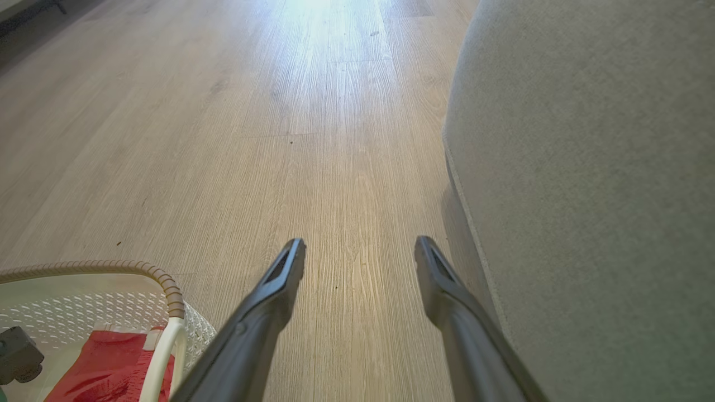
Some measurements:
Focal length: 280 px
- If I'm looking through this camera, how far away is point [425, 151] (cm)?
= 54.4
- Point [600, 77] vs point [269, 42], which is nearer the lens?
= point [600, 77]
- Which would the camera see as farther away: point [236, 76] or point [162, 277]?
= point [236, 76]
- Could you check if point [649, 96] is closer to the camera than 5.4 centimetres? Write 1 for yes and 0 for no.
= 0
- From point [269, 42], how far is point [425, 151] (cm)?
= 69.1
- For this image, is point [48, 312] less than 70 centimetres away from the camera? Write 1 for yes and 0 for no.
= 1
